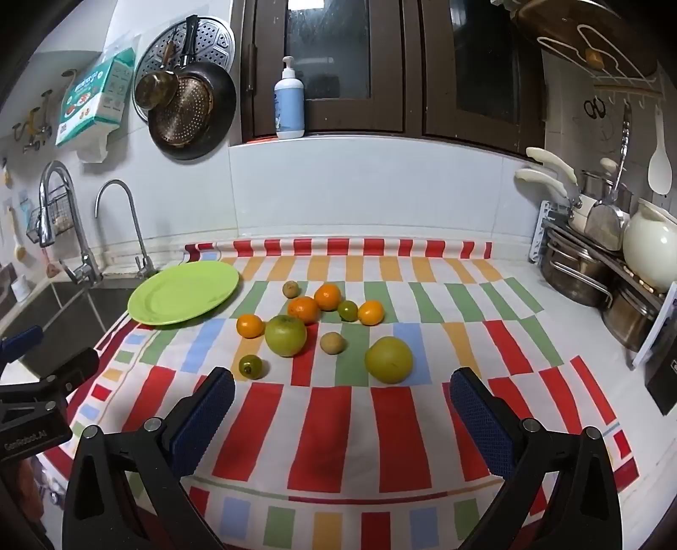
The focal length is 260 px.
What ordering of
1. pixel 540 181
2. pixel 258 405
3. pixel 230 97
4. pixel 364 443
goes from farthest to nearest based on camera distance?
pixel 540 181, pixel 230 97, pixel 258 405, pixel 364 443

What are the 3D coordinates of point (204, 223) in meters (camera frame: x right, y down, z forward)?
(-0.321, -0.158, 0.534)

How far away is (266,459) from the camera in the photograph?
188mm

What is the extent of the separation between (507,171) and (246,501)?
2.282 feet

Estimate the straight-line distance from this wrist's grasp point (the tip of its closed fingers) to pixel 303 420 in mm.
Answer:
137

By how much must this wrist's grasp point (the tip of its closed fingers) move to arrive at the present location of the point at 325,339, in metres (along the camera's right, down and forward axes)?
(-0.021, 0.021, 0.173)

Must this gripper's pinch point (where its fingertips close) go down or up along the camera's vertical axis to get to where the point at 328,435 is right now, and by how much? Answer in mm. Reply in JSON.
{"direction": "down", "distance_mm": 95}

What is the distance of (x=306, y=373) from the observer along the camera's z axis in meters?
0.279

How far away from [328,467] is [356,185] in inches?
18.75

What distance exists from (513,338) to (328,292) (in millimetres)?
281

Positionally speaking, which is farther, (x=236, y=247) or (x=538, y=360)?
(x=236, y=247)

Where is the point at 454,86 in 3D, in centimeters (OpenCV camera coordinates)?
(25.4, -46.2, 41.3)

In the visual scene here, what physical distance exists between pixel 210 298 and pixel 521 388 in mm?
472

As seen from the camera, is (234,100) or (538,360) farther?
(234,100)

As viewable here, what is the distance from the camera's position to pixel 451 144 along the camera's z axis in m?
0.458

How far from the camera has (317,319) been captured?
1.191 feet

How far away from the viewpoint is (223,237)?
545 millimetres

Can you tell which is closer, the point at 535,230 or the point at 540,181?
the point at 540,181

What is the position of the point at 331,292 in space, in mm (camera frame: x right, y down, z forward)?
(-16, 1, 367)

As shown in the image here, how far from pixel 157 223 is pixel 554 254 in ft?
3.084

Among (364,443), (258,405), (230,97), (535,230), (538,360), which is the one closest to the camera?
(364,443)

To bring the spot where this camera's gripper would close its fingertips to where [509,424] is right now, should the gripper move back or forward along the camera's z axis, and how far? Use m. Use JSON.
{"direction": "back", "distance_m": 0.068}

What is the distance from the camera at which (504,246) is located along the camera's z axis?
528 mm

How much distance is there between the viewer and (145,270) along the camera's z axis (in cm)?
47.3

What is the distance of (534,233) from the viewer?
52.4 cm

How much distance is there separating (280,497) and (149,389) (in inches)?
8.13

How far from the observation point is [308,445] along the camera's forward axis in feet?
0.668
